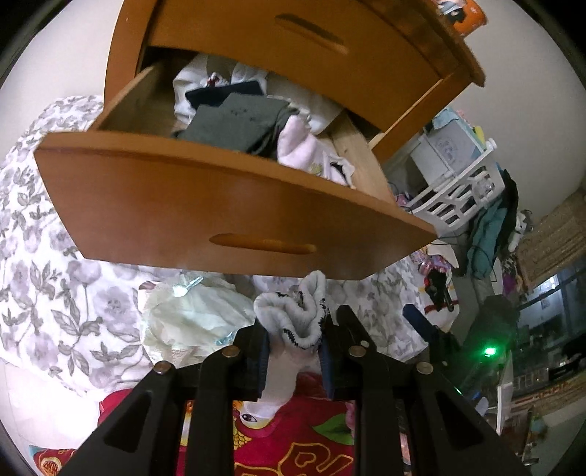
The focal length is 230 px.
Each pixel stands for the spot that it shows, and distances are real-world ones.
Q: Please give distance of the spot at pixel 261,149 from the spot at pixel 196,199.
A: 4.2 inches
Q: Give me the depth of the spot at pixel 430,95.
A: 9.3 inches
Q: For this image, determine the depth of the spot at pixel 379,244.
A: 8.9 inches
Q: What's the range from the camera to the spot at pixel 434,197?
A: 25.2 inches
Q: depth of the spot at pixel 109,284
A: 9.9 inches
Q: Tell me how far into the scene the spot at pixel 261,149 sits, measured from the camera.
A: 8.1 inches
